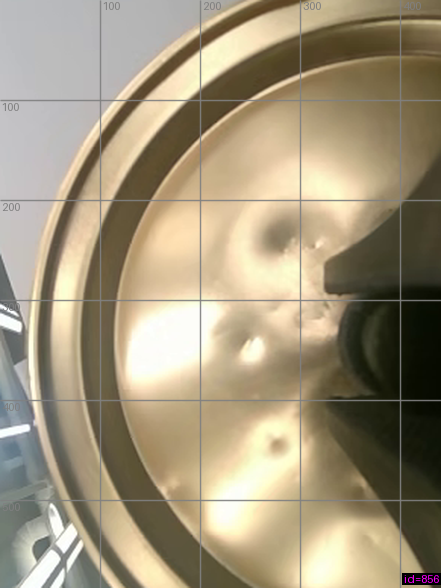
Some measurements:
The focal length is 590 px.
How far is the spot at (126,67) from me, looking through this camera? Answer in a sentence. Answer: The estimated depth of the spot at (126,67) from the camera is 19.1 in.
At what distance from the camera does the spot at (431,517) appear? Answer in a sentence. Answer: In this image, the depth of the spot at (431,517) is roughly 3.2 in.
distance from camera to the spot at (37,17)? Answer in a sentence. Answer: The spot at (37,17) sits 19.0 in from the camera.
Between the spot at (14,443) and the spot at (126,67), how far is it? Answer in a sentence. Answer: In the real scene, the spot at (126,67) and the spot at (14,443) are separated by 130.4 in, point to point.
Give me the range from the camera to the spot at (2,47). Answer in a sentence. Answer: The spot at (2,47) has a depth from the camera of 18.7 in.
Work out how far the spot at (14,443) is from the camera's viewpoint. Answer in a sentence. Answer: The spot at (14,443) lies at roughly 134.4 in from the camera.
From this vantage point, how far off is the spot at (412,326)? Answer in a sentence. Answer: The spot at (412,326) lies at roughly 4.5 in from the camera.
